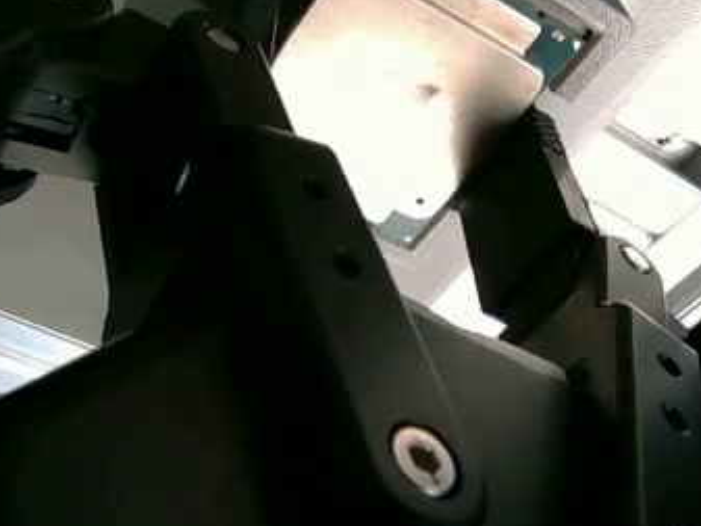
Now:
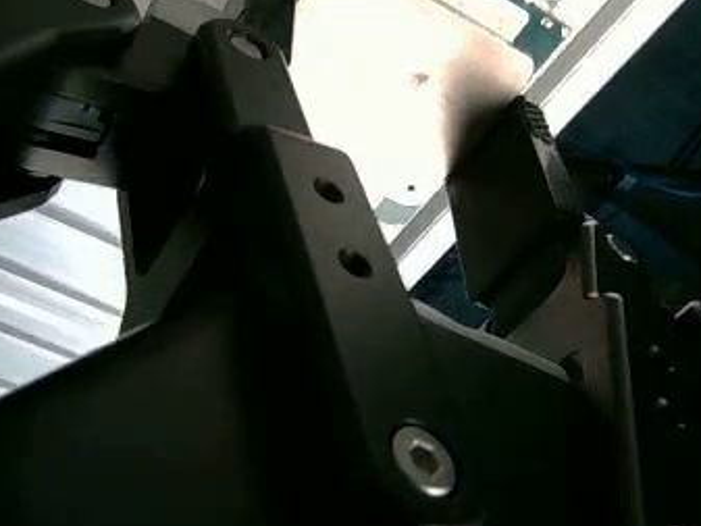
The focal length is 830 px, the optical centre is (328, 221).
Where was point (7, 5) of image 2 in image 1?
on the gripper
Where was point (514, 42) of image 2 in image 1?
moved
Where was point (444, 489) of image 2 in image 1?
on the gripper
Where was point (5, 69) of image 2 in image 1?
on the gripper
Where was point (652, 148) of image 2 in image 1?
hidden
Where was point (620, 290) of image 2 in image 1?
on the gripper
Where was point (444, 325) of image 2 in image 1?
on the gripper
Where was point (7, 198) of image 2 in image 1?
on the gripper
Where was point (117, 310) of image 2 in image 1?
out of view
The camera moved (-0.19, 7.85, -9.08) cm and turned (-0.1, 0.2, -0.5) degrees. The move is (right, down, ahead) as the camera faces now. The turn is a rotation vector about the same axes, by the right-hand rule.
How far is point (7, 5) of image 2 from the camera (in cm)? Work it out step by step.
Match in image 1: it moves with the camera, so can't triangulate
Depth by eye ~ 9.6 cm
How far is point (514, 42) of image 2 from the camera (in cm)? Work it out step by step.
Match in image 1: it moved, so can't triangulate
Depth by eye ~ 14.6 cm
